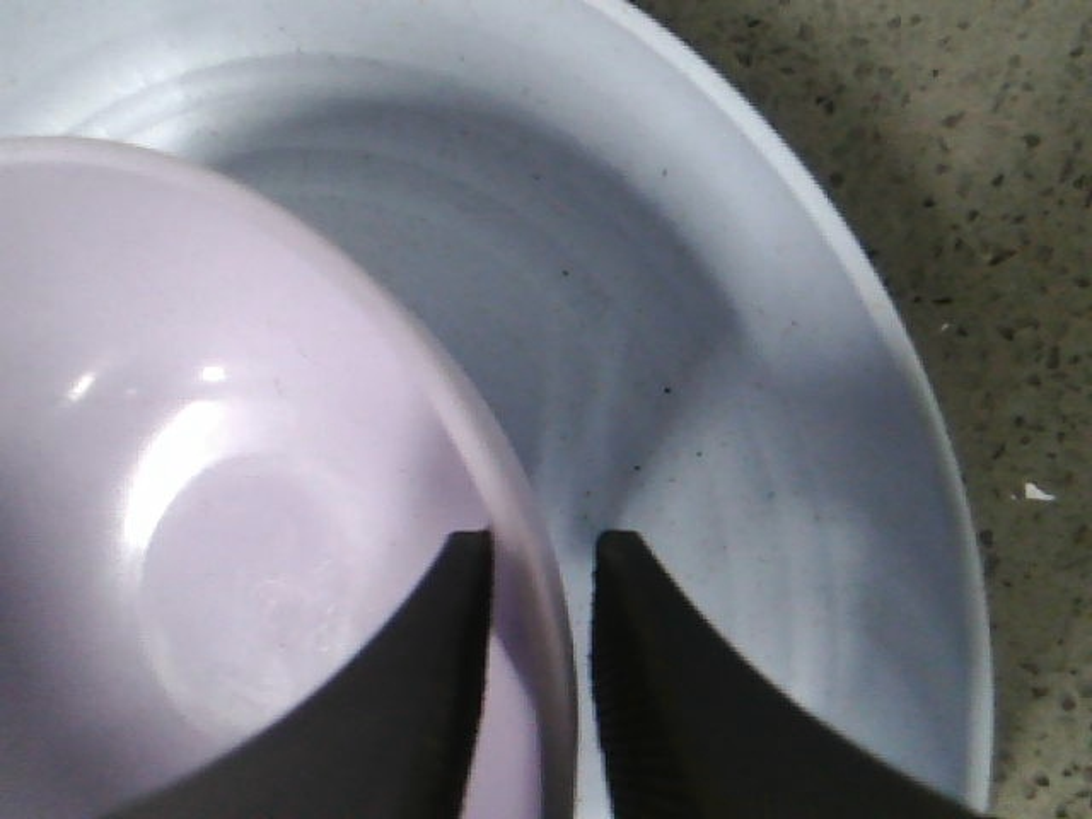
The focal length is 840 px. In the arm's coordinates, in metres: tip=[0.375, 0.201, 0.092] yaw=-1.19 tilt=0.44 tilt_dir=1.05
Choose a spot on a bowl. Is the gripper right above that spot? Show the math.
Bowl: pixel (244, 447)
Going straight down, the gripper lands at: (546, 592)
Error right in the picture: about -0.058 m
Error up in the picture: about 0.017 m
Picture right, in the arm's axes = (cos(yaw), sin(yaw)) = (cos(-1.19), sin(-1.19)) = (0.372, -0.928)
Picture up, in the arm's axes = (-sin(yaw), cos(yaw)) = (0.928, 0.372)
Move = error right * picture right + error up * picture up = -0.058 * (0.372, -0.928) + 0.017 * (0.928, 0.372) = (-0.006, 0.060) m
Goal = tip + move = (0.375, 0.201) + (-0.006, 0.060) = (0.369, 0.261) m
Distance to move = sqrt((-0.006)^2 + 0.060^2) = 0.060 m
Lined up (within 0.02 m)? 0.060 >= 0.02, so no
